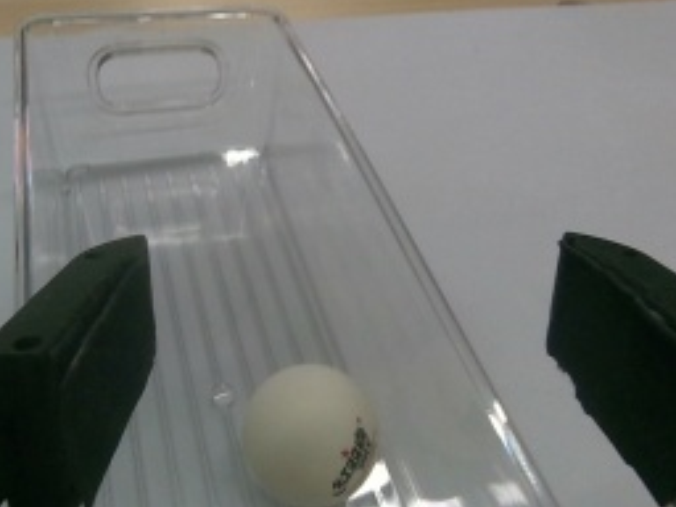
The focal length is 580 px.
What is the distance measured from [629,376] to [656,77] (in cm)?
38.1

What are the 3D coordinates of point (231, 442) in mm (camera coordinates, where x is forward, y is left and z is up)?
(192, 36, -63)

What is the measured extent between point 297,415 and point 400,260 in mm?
52

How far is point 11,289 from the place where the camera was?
0.694 ft

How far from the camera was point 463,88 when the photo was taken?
347mm

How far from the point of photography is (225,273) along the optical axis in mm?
233

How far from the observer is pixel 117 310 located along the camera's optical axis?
0.079 m

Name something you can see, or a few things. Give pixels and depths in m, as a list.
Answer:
- white ball (310,434): 0.160 m

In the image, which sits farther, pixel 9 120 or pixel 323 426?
pixel 9 120

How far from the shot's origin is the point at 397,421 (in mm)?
206

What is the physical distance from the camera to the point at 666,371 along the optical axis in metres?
0.075

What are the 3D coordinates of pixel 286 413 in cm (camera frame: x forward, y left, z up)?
(16.2, 1.5, -4.5)

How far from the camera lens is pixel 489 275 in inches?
10.09

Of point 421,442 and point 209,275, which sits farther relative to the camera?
point 209,275

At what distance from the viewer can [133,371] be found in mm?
85

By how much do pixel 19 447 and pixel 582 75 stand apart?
15.57 inches

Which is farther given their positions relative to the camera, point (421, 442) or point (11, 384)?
point (421, 442)

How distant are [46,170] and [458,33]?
10.98 inches
